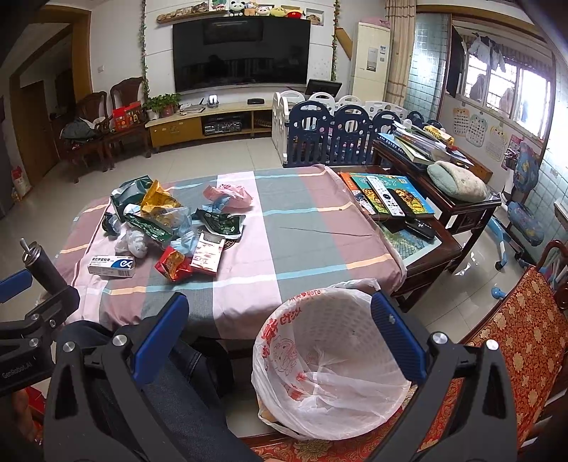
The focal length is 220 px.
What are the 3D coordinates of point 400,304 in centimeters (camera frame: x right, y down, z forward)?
(50.4, 31.1, 78.6)

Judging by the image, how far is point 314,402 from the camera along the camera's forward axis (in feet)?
1.181

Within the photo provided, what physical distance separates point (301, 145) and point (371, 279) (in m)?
1.527

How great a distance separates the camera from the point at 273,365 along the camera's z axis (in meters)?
0.342

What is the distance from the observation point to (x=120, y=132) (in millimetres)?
1762

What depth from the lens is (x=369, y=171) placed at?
0.845m

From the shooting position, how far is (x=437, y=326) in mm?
760

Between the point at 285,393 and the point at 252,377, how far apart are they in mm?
139

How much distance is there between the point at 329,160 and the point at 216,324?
1.760 metres

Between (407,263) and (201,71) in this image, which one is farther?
(201,71)

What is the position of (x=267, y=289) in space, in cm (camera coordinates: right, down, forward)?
(-2.7, 11.3, 41.2)

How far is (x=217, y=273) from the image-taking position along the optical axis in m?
0.435

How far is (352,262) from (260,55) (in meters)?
2.685

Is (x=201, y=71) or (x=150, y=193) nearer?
(x=150, y=193)

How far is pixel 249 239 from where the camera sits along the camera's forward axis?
1.681 feet

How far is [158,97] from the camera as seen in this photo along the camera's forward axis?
1.827 meters

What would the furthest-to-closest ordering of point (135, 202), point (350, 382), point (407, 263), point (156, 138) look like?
1. point (156, 138)
2. point (135, 202)
3. point (407, 263)
4. point (350, 382)
